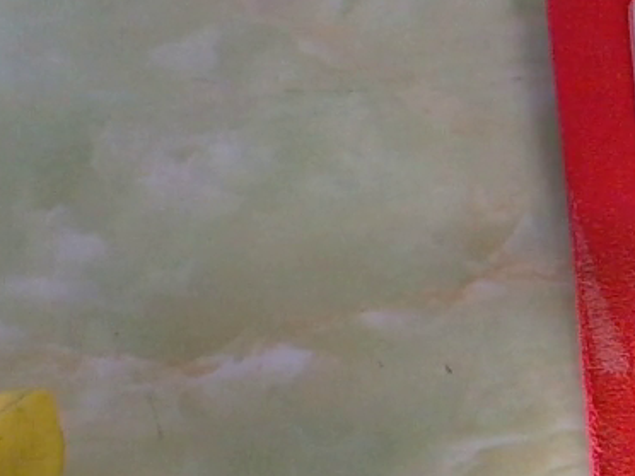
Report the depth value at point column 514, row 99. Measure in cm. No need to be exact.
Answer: About 10 cm from the camera.
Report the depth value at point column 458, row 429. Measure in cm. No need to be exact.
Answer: About 10 cm from the camera.
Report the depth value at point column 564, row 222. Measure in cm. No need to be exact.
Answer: About 10 cm from the camera.
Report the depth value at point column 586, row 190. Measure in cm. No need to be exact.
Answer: About 9 cm from the camera.
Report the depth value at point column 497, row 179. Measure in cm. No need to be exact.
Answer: About 10 cm from the camera.
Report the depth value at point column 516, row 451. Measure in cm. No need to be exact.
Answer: About 10 cm from the camera.
